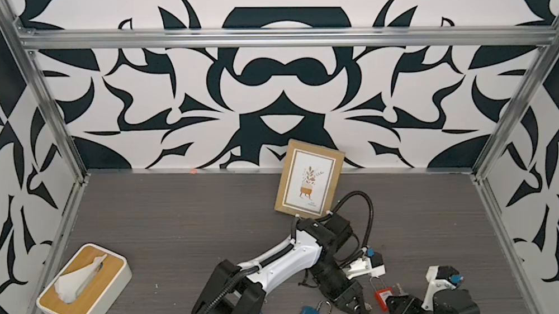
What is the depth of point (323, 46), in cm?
99.5
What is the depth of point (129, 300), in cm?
98.5
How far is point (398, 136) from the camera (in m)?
1.206
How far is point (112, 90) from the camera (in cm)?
107.6
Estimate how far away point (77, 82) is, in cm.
105.5
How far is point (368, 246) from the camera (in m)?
0.922
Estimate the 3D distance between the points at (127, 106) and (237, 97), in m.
0.294
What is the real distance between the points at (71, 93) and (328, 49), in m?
0.653
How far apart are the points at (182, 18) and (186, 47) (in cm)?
6.7
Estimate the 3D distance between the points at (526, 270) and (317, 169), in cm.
60.2
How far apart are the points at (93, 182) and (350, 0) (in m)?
0.840
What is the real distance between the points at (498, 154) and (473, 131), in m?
0.104
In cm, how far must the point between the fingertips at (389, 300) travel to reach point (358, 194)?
23.8
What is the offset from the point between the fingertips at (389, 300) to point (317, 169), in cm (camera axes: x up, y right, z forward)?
29.2, -12.0, 21.4
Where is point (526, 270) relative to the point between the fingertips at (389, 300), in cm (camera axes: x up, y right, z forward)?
3.4, 42.4, 23.0
